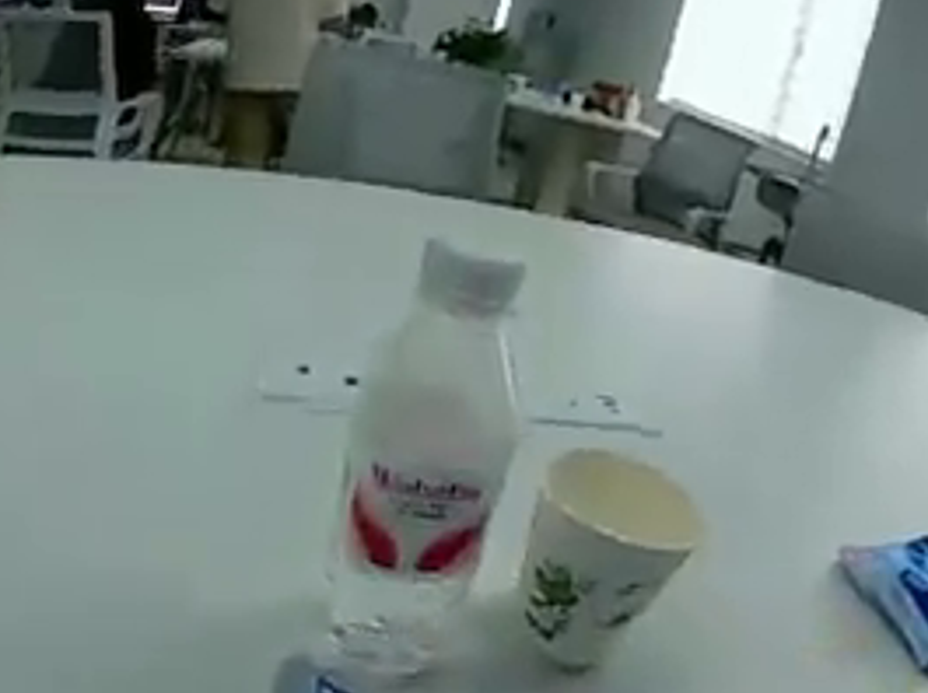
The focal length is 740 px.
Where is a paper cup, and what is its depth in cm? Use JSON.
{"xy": [614, 523], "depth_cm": 29.9}
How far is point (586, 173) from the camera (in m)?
3.132
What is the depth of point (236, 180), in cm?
89.8
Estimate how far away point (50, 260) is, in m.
0.575
